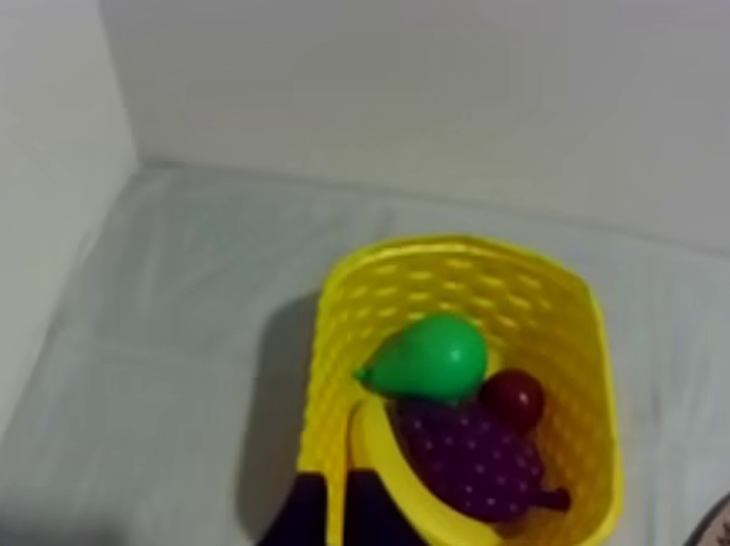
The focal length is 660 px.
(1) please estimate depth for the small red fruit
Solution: 0.452 m.
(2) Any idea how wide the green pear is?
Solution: 0.083 m.
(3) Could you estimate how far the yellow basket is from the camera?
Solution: 0.465 m.
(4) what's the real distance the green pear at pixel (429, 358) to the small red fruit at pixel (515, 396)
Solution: 0.069 m.
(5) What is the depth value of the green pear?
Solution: 0.468 m.
